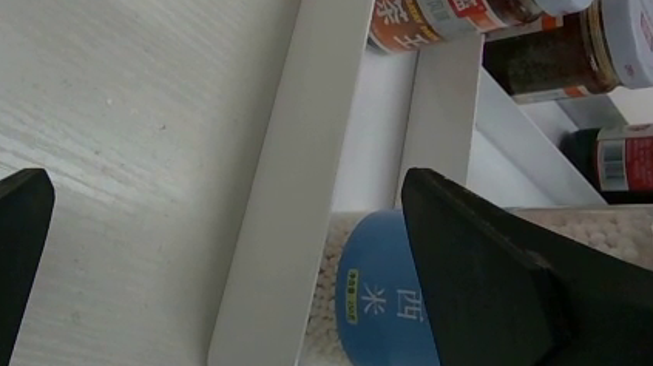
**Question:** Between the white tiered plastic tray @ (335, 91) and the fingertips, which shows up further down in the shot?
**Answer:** The fingertips

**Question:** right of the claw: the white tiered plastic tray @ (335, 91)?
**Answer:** Yes

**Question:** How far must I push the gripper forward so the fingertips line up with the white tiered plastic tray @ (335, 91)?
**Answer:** 6.8 centimeters

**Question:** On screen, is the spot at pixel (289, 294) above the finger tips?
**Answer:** No

